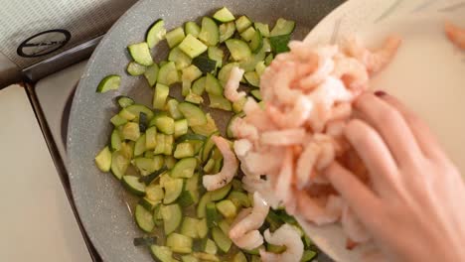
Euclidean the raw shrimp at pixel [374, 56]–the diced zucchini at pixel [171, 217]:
26 centimeters
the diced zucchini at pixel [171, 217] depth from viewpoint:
82 centimeters
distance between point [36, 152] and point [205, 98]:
18 centimeters
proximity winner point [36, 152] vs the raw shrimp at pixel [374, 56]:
the raw shrimp at pixel [374, 56]
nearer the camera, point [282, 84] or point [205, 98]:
point [282, 84]
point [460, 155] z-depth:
68 centimeters
